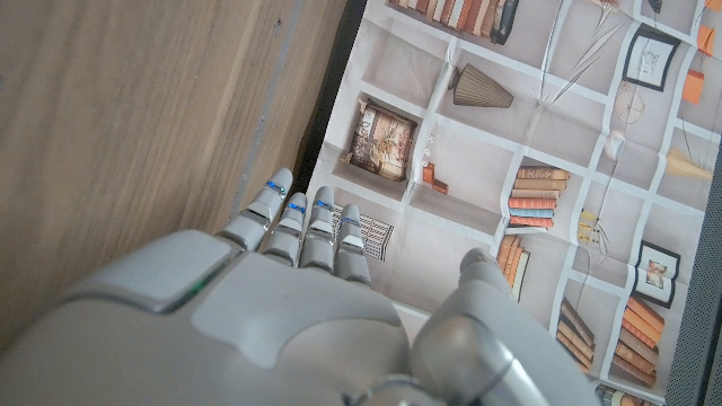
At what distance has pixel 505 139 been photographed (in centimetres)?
52.5

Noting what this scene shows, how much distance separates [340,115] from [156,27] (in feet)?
1.22

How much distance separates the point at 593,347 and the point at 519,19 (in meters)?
0.65

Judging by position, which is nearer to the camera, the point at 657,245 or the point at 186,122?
the point at 186,122

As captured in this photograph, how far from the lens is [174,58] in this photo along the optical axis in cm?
14.1

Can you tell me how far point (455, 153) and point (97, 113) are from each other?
1.691 ft

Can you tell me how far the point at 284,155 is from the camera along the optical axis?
40.2 cm

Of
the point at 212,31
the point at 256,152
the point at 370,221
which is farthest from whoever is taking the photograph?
the point at 370,221

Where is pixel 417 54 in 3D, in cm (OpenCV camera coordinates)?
(10.7, -29.1, 50.2)

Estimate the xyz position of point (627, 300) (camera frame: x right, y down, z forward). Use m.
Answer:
(0.556, 0.174, 0.529)

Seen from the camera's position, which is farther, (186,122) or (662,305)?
(662,305)

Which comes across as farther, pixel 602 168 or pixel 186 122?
pixel 602 168

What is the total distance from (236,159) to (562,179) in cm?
61.6

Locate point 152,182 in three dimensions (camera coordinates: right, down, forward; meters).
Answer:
(-0.129, -0.017, 0.153)

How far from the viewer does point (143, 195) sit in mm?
149

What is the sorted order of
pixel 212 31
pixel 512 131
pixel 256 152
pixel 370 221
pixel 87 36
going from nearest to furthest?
pixel 87 36
pixel 212 31
pixel 256 152
pixel 370 221
pixel 512 131

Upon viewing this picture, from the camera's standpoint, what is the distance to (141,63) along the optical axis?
0.12 metres

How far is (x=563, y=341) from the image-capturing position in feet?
1.68

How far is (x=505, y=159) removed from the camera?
52.5cm

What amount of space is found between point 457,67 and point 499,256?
36.5cm

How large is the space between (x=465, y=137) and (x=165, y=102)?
505mm

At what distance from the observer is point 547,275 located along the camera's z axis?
0.52 meters

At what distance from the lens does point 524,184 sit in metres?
0.53
